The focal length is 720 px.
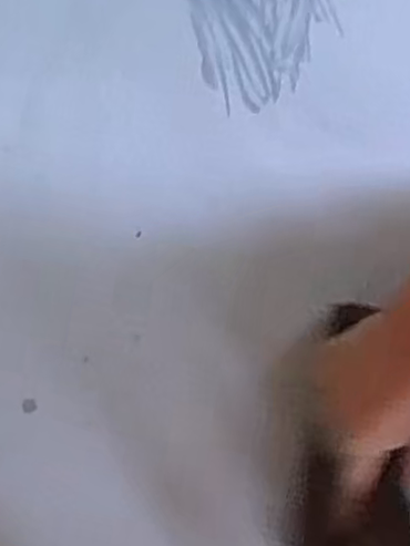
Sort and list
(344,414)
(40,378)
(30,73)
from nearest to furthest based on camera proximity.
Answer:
1. (344,414)
2. (40,378)
3. (30,73)

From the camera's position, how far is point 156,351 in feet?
1.603

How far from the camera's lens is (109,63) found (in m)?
0.540

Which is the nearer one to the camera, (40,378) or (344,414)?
(344,414)

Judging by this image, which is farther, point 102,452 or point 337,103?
point 337,103

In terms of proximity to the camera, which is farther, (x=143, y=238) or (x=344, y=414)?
(x=143, y=238)

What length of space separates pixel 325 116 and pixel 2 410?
12.25 inches

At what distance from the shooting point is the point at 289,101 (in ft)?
1.766

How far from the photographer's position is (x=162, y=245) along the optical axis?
50.7cm

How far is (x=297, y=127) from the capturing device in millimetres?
537

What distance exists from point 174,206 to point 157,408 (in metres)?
0.141

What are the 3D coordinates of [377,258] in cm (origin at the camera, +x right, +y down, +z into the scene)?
(11.6, -1.1, 51.4)

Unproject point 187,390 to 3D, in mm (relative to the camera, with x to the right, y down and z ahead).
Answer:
(-13, 76, 482)

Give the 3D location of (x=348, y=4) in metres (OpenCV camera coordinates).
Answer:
(0.112, -0.211, 0.567)

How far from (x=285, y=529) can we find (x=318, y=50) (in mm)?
341

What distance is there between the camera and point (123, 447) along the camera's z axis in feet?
1.533

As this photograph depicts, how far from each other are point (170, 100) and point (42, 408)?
242 millimetres

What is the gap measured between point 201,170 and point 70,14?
165 mm

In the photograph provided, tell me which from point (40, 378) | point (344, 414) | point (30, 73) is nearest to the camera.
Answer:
point (344, 414)

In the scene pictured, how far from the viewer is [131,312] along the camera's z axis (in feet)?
1.624

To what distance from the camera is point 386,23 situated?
567mm

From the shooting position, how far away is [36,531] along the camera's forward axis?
0.456 metres

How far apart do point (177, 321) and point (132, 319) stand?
3.1 cm
